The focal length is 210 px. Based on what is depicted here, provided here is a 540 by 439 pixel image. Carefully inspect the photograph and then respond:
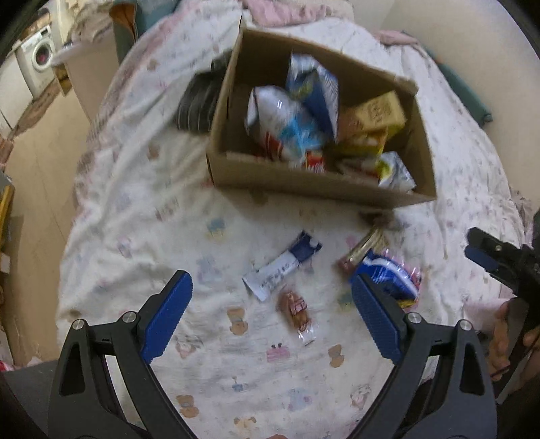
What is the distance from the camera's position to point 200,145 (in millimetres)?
258

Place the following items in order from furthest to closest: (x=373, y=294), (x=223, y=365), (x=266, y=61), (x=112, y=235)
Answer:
(x=266, y=61), (x=112, y=235), (x=223, y=365), (x=373, y=294)

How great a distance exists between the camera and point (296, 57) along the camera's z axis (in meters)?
0.20

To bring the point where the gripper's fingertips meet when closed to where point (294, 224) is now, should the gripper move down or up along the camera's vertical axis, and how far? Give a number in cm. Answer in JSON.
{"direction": "up", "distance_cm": 2.6}

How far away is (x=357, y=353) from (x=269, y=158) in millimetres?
248

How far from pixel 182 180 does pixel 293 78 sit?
179mm

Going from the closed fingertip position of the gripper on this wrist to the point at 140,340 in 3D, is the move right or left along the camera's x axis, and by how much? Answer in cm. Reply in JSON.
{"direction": "left", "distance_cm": 4.7}

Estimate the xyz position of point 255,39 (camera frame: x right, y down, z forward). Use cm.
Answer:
(-1.9, -22.1, 18.8)

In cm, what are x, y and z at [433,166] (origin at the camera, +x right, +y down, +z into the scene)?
(22.4, -6.9, 21.7)

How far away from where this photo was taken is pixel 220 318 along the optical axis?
7.12 inches

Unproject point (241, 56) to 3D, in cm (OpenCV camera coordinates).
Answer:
(-4.1, -21.6, 21.6)

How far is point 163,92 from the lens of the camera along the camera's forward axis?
27.5 cm

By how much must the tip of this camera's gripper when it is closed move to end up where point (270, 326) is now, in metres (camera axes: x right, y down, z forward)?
(0.000, 0.074, 0.057)

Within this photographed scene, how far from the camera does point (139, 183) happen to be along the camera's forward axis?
0.22 meters

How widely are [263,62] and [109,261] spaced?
12.56 inches

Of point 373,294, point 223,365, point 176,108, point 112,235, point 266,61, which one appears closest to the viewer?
point 373,294

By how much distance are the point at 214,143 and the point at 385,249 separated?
25.1 cm

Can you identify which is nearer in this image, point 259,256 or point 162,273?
point 162,273

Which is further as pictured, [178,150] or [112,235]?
[178,150]

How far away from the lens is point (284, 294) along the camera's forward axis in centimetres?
20.4

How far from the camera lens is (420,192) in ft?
0.79

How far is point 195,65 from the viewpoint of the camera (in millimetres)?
326

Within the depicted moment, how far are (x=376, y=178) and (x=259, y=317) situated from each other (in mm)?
217

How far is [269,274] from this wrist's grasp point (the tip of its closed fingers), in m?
0.08

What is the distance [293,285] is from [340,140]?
19.3 cm

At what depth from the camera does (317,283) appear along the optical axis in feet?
0.71
